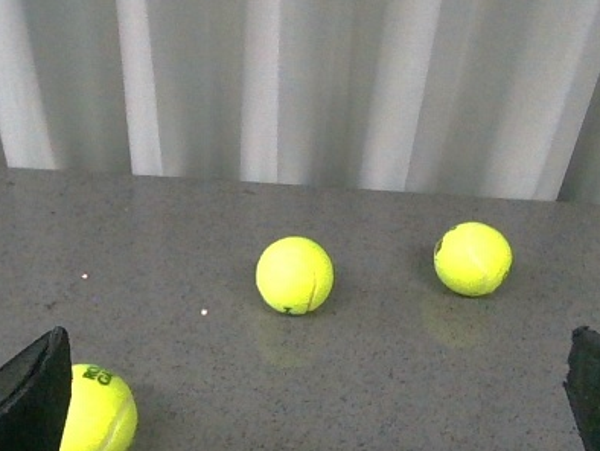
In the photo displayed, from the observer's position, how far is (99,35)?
668 millimetres

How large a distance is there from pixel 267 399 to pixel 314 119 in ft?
1.214

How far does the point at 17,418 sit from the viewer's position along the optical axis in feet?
0.256

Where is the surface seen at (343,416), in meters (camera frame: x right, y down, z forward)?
(0.031, 0.140, 0.447)

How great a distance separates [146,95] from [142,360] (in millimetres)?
332

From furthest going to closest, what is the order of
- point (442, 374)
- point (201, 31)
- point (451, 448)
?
1. point (201, 31)
2. point (442, 374)
3. point (451, 448)

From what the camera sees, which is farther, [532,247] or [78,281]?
[532,247]

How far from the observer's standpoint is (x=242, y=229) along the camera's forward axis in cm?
65.6

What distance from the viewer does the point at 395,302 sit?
569mm

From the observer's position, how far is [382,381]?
18.95 inches

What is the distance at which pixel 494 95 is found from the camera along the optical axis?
725mm

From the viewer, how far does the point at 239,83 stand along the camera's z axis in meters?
0.693

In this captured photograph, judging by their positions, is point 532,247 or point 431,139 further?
point 431,139

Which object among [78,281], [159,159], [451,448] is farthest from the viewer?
[159,159]

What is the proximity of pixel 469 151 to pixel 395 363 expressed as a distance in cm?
35.7

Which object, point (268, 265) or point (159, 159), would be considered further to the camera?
point (159, 159)

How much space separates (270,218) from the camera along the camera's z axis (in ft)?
2.234

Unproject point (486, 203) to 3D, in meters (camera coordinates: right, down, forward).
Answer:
(0.227, -0.027, 0.760)

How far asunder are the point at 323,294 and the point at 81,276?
0.744 ft

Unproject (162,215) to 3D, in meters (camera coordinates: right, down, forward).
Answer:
(-0.153, -0.011, 0.666)

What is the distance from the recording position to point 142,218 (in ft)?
2.152

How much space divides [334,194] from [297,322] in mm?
250

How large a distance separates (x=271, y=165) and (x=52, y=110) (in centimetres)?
26.8
